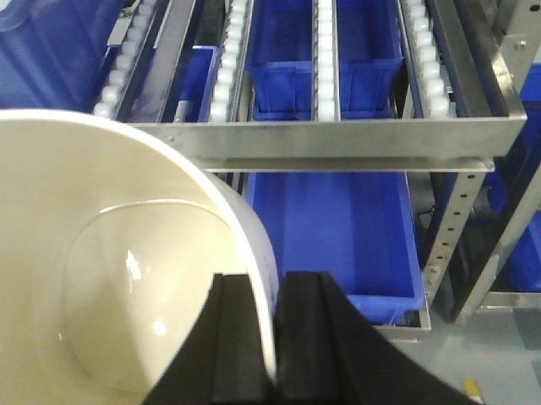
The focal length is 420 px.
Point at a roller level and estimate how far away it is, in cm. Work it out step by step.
Location: (325, 51)
Edge pixels: (313, 60), (338, 60)
Span in pixels = 338 − 313 = 25 px
True span ≈ 3.7 cm
Distance from the camera = focal length × true span / span in pixels = 420 × 3.7 / 25 = 62.2 cm
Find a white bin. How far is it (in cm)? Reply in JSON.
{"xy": [109, 278], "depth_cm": 17.6}
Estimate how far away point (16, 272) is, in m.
0.157
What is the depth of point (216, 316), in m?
0.092
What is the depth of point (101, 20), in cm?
64.7
